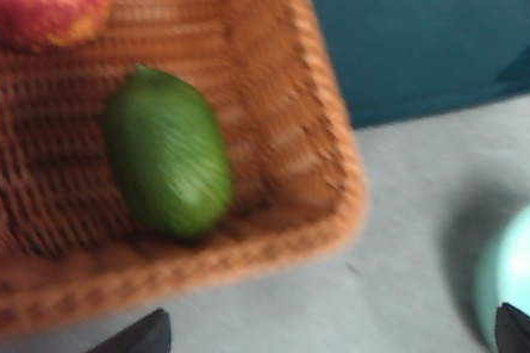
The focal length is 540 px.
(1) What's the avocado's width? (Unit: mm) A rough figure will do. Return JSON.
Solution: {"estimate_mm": 52}
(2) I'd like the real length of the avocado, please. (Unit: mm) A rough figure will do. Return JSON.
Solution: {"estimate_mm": 89}
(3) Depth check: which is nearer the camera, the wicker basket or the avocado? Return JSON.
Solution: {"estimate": "avocado"}
